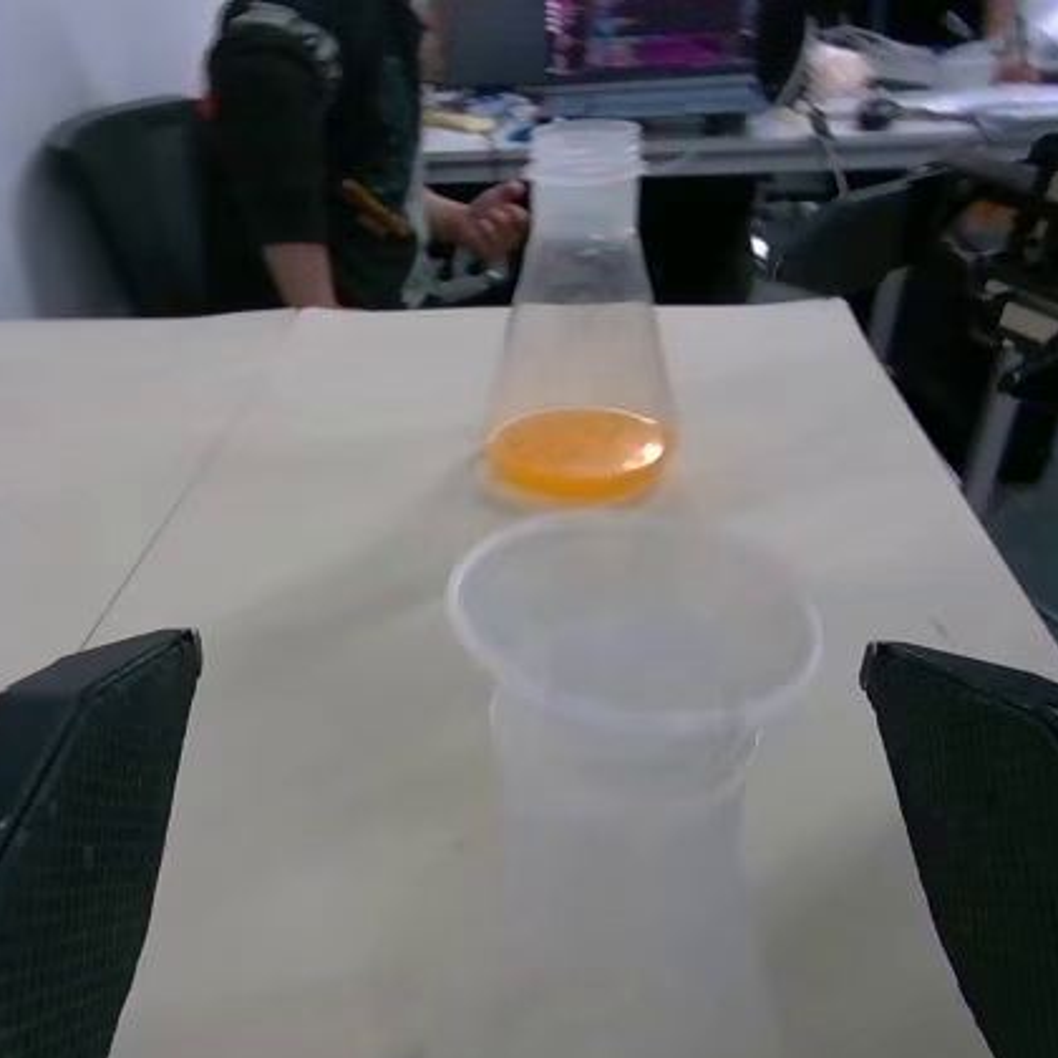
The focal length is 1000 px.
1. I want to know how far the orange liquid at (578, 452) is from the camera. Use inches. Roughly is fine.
19 in
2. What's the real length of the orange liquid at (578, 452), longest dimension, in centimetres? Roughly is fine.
9 cm
